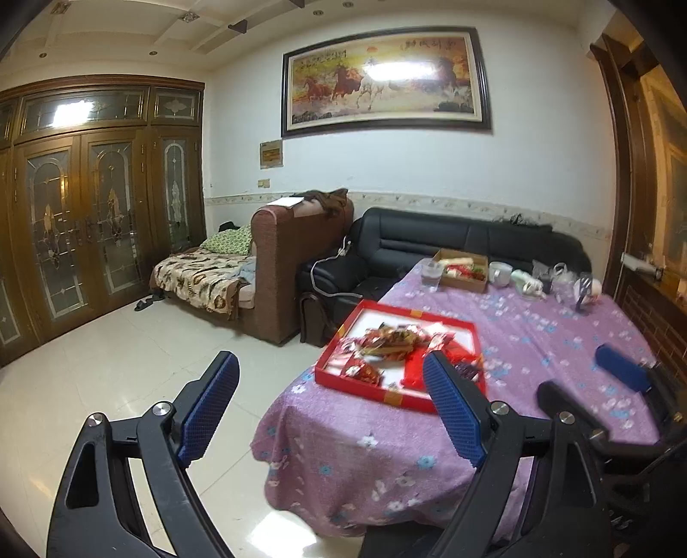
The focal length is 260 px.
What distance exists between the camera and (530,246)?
1426mm

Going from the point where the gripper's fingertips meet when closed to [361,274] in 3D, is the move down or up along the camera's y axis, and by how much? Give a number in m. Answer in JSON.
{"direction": "up", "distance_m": 0.087}

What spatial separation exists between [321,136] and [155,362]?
231.6 centimetres

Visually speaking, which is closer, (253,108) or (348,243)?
(348,243)

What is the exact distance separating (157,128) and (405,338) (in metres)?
3.372

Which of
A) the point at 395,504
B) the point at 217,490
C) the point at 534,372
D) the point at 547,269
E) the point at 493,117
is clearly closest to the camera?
the point at 395,504

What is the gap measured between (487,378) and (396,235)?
5.266 ft

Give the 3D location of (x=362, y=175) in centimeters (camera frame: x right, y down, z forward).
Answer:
(27.3, -90.6, 213.5)

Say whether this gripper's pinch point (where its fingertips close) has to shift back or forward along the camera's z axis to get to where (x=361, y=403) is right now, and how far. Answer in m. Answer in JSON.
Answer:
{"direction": "forward", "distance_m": 0.203}

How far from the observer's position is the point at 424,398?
30.6 cm

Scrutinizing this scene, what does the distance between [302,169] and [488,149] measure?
1.689 m

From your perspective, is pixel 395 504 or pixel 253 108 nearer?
pixel 395 504

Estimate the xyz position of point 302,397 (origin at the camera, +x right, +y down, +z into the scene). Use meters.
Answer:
(-0.040, 0.162, 0.347)

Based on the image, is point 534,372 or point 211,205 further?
point 211,205

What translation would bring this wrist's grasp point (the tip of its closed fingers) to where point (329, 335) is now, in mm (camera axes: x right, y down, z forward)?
(-1, 310, 1547)

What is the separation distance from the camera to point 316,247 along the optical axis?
1784mm

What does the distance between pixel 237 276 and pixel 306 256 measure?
558 mm

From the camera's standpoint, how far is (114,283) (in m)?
2.156

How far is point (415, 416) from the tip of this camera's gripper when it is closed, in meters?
0.252

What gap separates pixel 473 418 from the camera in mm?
68

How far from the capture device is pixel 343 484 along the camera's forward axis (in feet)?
0.986

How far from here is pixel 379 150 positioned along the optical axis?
1990 millimetres

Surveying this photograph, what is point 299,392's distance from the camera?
357mm

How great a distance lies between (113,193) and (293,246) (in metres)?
2.208

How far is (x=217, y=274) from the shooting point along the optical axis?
6.507ft

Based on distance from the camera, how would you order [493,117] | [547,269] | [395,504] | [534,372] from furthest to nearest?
1. [493,117]
2. [547,269]
3. [534,372]
4. [395,504]

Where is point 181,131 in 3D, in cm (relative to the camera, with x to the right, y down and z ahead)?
(-185.3, -186.4, 253.1)
